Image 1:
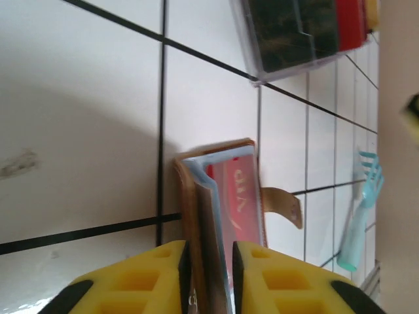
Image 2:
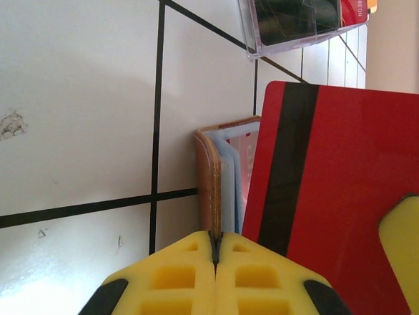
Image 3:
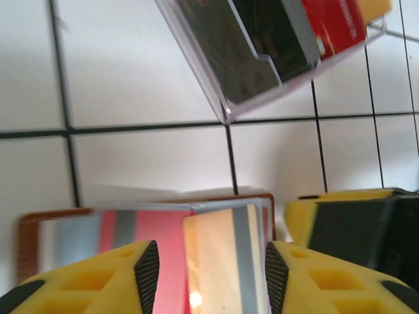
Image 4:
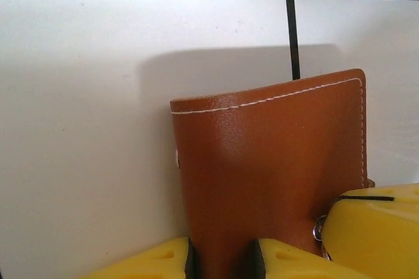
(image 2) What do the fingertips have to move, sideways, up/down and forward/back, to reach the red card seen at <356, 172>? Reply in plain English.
It's 0.041m to the right, 0.028m up and 0.002m forward.
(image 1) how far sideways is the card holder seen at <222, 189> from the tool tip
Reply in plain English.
Estimate: 0.008m to the right.
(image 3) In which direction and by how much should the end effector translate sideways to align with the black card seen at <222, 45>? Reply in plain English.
0.007m to the right, approximately.
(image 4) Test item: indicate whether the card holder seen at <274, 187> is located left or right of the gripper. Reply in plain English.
That's right.
